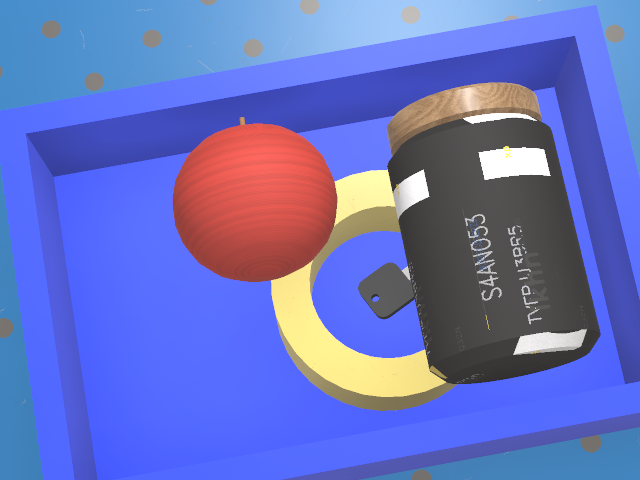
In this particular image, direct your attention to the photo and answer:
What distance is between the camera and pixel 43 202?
2.395ft

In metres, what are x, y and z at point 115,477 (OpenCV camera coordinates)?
(-0.103, 0.120, 0.742)

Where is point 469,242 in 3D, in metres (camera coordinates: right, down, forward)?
(0.065, 0.001, 0.641)

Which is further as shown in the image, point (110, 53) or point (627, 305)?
point (110, 53)

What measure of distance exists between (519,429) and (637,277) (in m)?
0.092

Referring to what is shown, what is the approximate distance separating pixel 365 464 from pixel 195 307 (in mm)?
141

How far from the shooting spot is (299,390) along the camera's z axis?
2.468ft

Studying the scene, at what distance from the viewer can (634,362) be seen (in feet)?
2.368

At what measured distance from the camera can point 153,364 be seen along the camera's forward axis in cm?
75.7

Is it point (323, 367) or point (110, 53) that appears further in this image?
point (110, 53)

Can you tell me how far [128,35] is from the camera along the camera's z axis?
80.5 centimetres

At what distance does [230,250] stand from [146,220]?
0.126 metres

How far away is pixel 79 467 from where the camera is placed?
0.692m

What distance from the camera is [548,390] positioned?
2.463 feet

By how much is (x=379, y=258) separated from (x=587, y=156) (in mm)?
119

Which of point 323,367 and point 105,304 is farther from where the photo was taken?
point 105,304

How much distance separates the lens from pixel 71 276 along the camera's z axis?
769 mm
